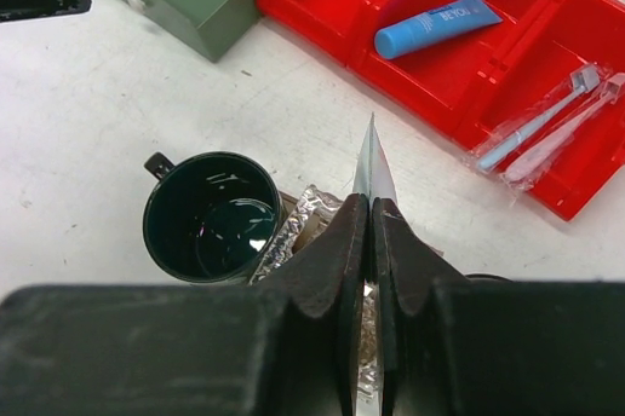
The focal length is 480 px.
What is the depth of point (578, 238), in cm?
40.6
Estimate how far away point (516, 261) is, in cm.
39.9
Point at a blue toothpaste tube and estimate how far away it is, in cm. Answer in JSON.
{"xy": [468, 13], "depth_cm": 46.3}
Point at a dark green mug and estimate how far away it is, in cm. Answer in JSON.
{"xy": [214, 211], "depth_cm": 38.2}
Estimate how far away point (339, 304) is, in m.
0.072
